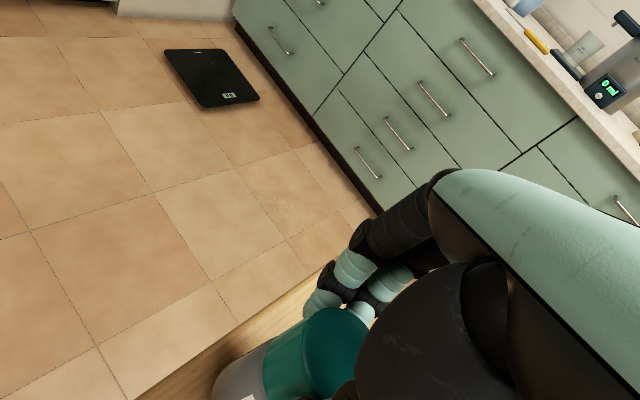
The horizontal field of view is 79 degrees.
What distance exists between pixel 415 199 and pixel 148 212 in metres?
1.121

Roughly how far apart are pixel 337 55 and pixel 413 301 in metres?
1.537

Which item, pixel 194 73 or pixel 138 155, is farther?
pixel 194 73

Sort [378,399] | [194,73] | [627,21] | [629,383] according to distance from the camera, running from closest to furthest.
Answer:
[629,383]
[378,399]
[627,21]
[194,73]

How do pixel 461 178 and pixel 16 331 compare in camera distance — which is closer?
pixel 461 178

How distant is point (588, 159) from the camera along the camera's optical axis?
43.63 inches

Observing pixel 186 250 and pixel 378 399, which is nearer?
pixel 378 399

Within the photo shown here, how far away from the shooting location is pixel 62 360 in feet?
2.720

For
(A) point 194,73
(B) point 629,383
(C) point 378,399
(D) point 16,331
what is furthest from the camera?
(A) point 194,73

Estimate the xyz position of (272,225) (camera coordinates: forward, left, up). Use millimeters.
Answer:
(1348, 165, -88)

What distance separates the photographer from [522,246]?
0.070 metres

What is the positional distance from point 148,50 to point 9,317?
3.452ft

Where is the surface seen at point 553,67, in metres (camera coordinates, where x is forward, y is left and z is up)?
(1.106, -0.664, 0.377)

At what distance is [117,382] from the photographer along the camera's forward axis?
86.2 centimetres

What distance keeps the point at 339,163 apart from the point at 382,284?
1581mm

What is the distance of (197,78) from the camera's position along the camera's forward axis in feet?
4.960

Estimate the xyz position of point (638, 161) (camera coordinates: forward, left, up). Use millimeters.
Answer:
(1029, -842, 102)

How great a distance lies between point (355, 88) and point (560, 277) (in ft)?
4.945

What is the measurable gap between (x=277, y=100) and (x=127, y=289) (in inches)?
42.37

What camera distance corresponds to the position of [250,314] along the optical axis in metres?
1.123

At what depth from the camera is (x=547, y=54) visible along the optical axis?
1179 mm

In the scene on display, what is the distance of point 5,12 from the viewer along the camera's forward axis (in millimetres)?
1225

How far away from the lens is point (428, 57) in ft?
4.248
